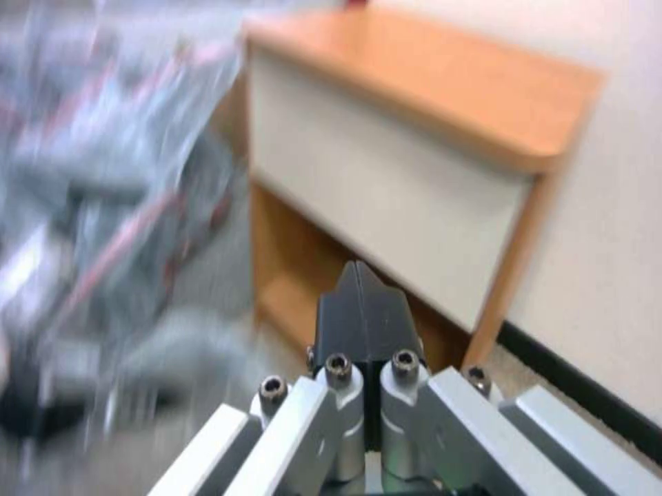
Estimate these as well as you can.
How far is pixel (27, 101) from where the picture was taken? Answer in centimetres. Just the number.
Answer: 75.0
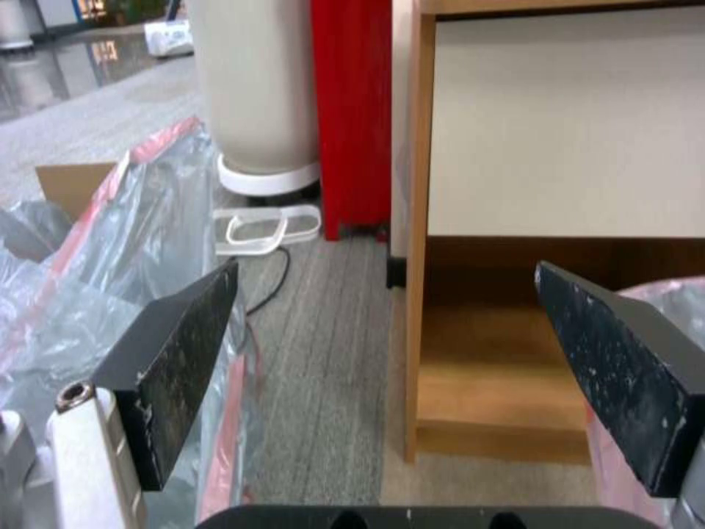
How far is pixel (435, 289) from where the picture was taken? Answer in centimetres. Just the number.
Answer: 65.7
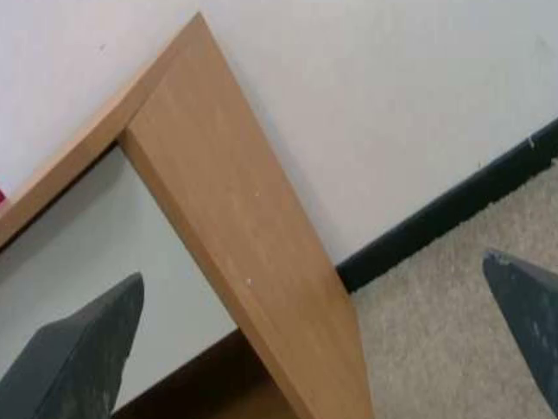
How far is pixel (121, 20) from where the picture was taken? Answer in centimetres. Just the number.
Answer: 64.9
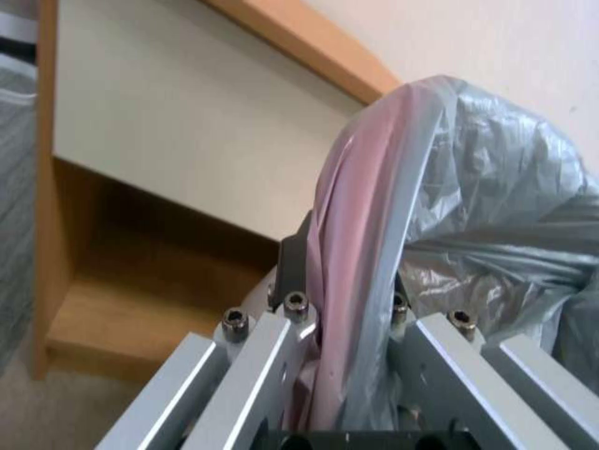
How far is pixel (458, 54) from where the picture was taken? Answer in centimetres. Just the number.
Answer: 67.5
